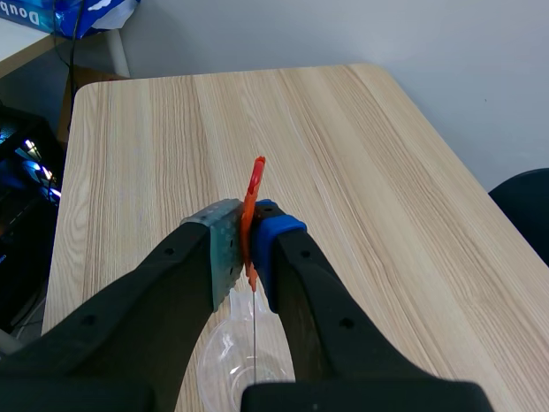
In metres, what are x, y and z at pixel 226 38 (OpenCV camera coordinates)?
(-0.107, -0.376, 0.770)

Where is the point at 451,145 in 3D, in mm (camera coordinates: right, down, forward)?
(405, -139, 781)

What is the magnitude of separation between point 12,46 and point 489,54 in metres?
0.902

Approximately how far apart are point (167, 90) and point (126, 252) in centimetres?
32.9

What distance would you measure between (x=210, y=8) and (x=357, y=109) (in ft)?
1.284

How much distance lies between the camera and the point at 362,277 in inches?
16.26

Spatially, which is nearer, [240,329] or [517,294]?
[240,329]

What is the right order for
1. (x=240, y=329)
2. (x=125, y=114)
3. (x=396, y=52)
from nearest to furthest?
1. (x=240, y=329)
2. (x=125, y=114)
3. (x=396, y=52)

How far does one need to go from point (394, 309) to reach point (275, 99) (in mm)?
406

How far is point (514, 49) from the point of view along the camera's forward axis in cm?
61.1

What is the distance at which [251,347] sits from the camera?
1.162ft

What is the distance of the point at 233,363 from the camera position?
0.344 m

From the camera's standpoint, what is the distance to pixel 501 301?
1.329ft

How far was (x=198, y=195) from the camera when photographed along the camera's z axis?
0.471 m

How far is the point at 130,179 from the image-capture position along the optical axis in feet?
1.577

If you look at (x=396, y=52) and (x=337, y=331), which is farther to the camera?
(x=396, y=52)

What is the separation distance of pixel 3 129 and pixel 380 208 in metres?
0.925

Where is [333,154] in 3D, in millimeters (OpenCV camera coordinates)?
(93, -81, 541)

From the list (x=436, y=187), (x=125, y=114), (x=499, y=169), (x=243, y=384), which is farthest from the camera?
(x=499, y=169)

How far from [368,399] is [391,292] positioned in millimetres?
389

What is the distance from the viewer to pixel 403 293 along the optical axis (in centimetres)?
40.4

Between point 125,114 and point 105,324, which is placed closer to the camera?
point 105,324

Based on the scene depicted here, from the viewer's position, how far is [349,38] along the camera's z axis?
0.695 metres
